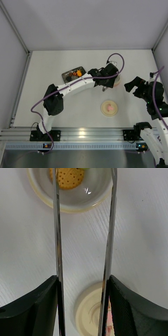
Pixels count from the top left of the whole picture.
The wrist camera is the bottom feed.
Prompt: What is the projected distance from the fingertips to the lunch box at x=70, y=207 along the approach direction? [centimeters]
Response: 10.4 cm

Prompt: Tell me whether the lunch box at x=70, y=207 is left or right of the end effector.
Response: left

